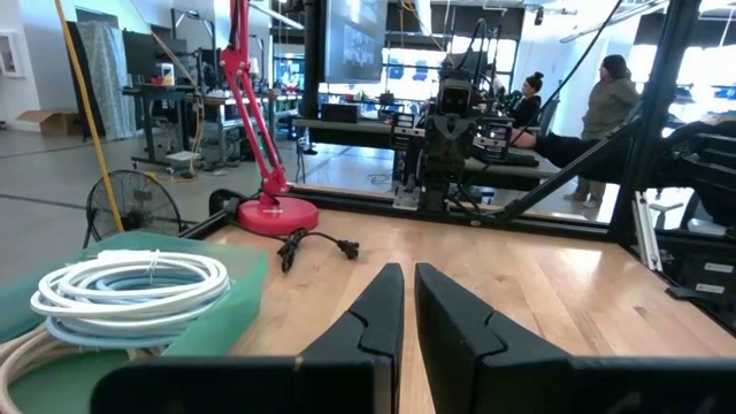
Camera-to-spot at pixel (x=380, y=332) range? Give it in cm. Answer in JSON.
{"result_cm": 6.6}

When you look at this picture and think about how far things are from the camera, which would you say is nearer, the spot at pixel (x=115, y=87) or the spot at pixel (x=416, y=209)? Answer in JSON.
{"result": "spot at pixel (x=416, y=209)"}

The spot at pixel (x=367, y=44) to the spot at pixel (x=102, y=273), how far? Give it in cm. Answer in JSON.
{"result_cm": 131.4}

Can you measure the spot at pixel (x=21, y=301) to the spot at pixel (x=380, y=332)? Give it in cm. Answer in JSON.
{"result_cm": 38.8}

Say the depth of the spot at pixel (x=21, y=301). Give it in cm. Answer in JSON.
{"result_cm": 31.1}

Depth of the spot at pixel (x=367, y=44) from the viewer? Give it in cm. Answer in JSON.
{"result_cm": 141.9}

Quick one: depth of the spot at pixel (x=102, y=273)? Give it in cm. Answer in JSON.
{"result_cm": 32.3}

